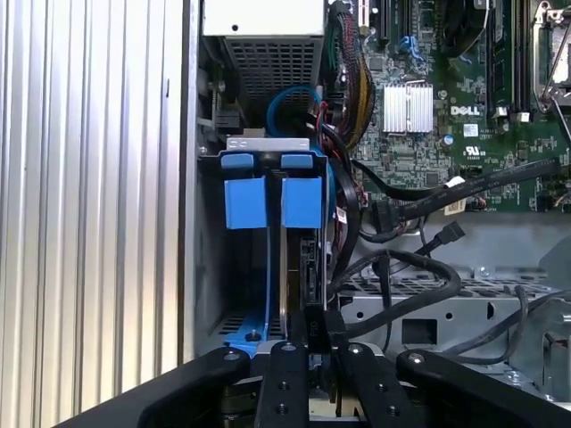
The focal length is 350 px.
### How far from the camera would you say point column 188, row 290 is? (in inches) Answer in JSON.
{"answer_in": 6.9}

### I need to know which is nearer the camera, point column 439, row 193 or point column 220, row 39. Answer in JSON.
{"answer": "point column 220, row 39"}

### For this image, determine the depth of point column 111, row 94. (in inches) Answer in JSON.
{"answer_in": 13.7}

